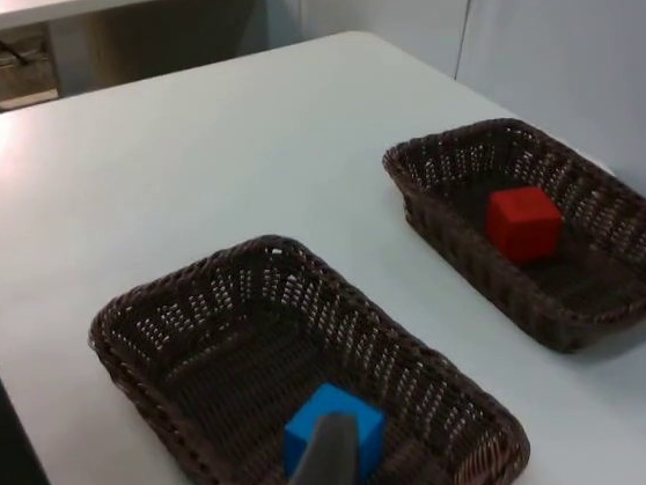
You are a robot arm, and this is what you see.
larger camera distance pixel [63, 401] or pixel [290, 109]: Pixel [290, 109].
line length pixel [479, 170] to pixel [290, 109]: 27.6cm.
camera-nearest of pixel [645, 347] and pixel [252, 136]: Pixel [645, 347].
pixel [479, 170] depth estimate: 77.5cm.
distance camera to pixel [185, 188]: 76.7cm.
